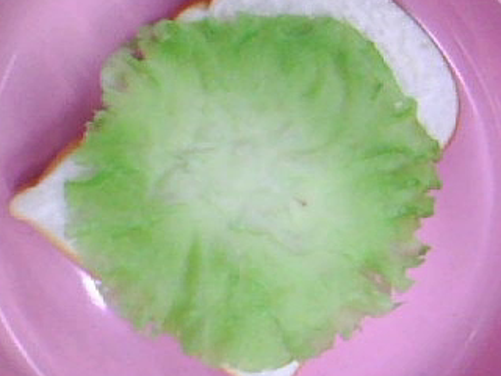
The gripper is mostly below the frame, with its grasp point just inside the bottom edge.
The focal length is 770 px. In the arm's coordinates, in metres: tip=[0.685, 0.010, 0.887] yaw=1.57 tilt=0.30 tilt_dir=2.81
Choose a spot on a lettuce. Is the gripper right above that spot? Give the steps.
Lettuce: pixel (251, 185)
Going straight down, the gripper lands at: (176, 227)
Offset right in the picture ~ 0.024 m
Offset up in the picture ~ 0.014 m
Picture right, in the arm's axes = (cos(yaw), sin(yaw)) = (cos(1.57), sin(1.57)) = (0.001, 1.000)
Picture up, in the arm's axes = (-sin(yaw), cos(yaw)) = (-1.000, 0.001)
Move = offset right * picture right + offset up * picture up = 0.024 * (0.001, 1.000) + 0.014 * (-1.000, 0.001) = (-0.014, 0.024) m
Goal = tip + move = (0.685, 0.010) + (-0.014, 0.024) = (0.671, 0.034) m
Length of the move = sqrt((-0.014)**2 + 0.024**2) = 0.028 m
Lined up (within 0.02 m)? 0.028 >= 0.02, so no
